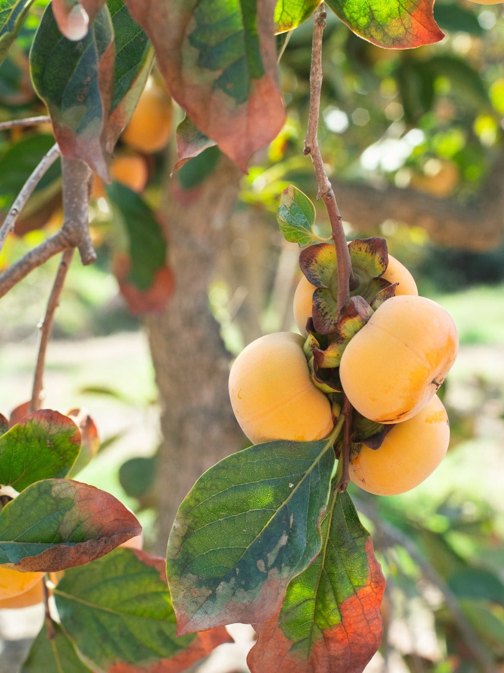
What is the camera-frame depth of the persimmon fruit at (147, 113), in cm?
87.0
